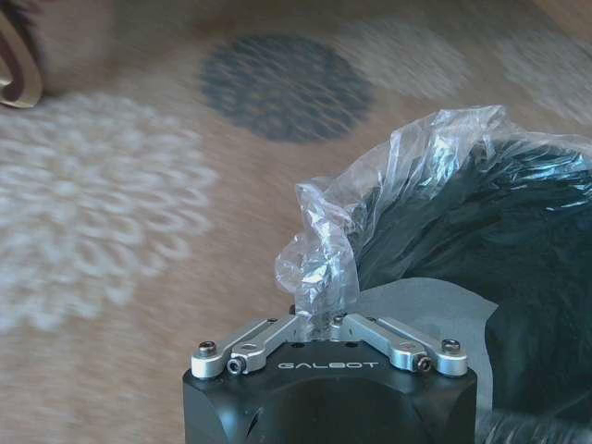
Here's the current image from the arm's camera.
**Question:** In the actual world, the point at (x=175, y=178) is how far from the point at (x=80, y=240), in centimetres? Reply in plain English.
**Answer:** Going straight from the point at (x=175, y=178) to the point at (x=80, y=240) covers 16.8 centimetres.

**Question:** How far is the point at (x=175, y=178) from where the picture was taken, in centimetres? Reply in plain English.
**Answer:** By my estimate, the point at (x=175, y=178) is 59.8 centimetres from the camera.

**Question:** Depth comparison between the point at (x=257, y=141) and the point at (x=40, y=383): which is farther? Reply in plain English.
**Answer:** Seen from the camera, of the point at (x=257, y=141) and the point at (x=40, y=383) the further one is the point at (x=257, y=141).

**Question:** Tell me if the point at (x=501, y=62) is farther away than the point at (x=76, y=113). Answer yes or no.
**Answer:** yes

